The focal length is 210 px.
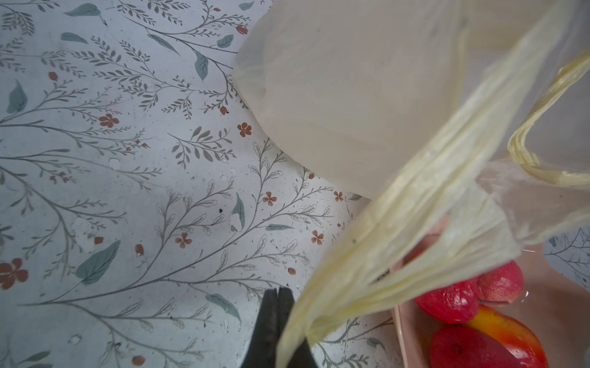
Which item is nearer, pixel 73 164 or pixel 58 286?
pixel 58 286

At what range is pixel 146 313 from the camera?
0.157 m

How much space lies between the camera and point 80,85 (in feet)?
0.646

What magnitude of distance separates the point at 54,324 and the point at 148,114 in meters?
0.171

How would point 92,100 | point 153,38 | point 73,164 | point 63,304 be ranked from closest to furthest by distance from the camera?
point 63,304 < point 73,164 < point 92,100 < point 153,38

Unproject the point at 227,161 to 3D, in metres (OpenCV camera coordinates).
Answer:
(-0.055, -0.020, 0.215)

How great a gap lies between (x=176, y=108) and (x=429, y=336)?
0.331 m

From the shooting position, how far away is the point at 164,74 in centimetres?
22.6

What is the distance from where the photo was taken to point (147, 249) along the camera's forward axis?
0.559 feet

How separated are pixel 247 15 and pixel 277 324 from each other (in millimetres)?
353

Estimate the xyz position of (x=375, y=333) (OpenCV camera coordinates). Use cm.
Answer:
(9.2, 13.8, 20.0)

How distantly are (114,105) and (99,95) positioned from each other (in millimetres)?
17

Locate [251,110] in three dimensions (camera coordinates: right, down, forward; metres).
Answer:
(-0.034, -0.077, 0.240)

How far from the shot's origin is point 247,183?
21.3 cm

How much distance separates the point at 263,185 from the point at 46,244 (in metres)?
0.173

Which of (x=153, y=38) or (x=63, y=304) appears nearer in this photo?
(x=63, y=304)

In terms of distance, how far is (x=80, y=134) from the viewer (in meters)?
0.184

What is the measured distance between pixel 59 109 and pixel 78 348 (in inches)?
7.26

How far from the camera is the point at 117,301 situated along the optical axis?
0.508ft

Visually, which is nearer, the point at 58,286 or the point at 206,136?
the point at 58,286

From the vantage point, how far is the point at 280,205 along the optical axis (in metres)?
0.215

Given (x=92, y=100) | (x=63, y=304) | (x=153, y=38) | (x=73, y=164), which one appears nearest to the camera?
(x=63, y=304)

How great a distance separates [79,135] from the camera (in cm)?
18.3
